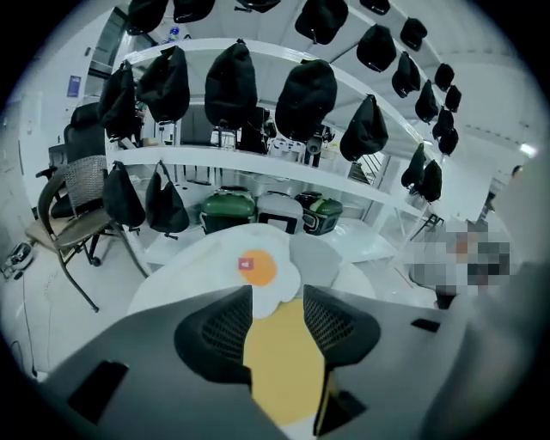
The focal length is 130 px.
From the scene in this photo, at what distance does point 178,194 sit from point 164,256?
0.432 metres

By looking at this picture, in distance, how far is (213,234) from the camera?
464 mm

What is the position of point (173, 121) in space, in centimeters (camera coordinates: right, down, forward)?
(-29.7, -28.8, 25.4)

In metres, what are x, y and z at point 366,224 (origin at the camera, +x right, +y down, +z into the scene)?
(1.034, 0.031, 1.334)

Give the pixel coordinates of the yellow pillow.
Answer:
[279, 361]

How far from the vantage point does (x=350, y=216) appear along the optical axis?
1392 millimetres

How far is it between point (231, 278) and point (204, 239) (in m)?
0.175

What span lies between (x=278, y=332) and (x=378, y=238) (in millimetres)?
1270

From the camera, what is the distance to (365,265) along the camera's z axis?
0.986 m

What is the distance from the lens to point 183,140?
1.096 m

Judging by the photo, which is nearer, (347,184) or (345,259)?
(347,184)

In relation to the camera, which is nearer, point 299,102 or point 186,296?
point 299,102

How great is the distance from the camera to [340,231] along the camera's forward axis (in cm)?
106.6

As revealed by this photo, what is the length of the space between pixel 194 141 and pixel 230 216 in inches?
47.15

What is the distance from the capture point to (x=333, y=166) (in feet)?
10.066

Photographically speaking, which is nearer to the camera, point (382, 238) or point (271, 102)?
point (271, 102)

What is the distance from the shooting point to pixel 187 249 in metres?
0.393

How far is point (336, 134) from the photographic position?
9.104 ft
